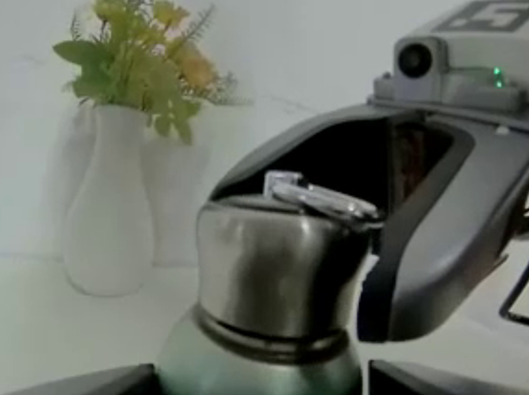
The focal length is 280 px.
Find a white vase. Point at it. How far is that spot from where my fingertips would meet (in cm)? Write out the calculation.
Where the fingertips would meet: pixel (277, 360), depth ≈ 11.0 cm
White vase: pixel (111, 224), depth ≈ 27.3 cm
Ahead = object depth - fingertip depth = 27.3 - 11.0 = 16.3 cm
Right of the fingertips ≈ -16.1 cm
Down from the fingertips ≈ -6.3 cm
Straight-line distance = √(ahead² + right² + down²) = √(16.3² + (-16.1)² + (-6.3)²) = 23.8 cm
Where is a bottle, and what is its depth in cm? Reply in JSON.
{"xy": [259, 370], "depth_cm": 7.7}
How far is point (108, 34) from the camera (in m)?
0.222
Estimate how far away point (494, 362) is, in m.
0.246
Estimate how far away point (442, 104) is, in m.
0.113
